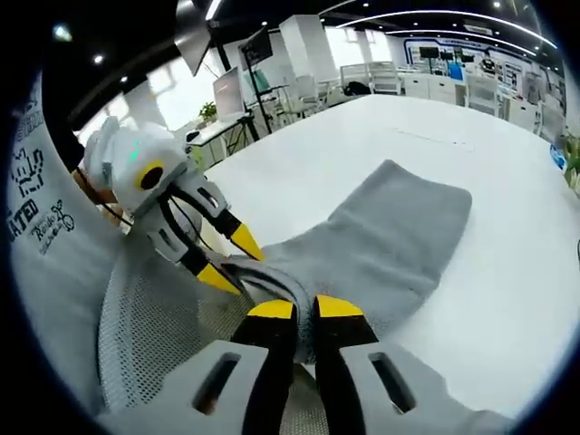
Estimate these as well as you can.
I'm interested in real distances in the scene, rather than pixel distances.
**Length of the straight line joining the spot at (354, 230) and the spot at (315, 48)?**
489.1 cm

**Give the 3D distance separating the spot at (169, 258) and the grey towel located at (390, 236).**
26.1 cm

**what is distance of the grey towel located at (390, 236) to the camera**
23.5 cm

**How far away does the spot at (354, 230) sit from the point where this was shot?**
25.8 cm

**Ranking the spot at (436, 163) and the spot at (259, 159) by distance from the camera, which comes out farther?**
the spot at (259, 159)

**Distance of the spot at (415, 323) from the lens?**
15.6 cm

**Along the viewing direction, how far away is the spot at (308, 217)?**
33.5 cm

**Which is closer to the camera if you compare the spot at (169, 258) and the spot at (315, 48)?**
the spot at (169, 258)

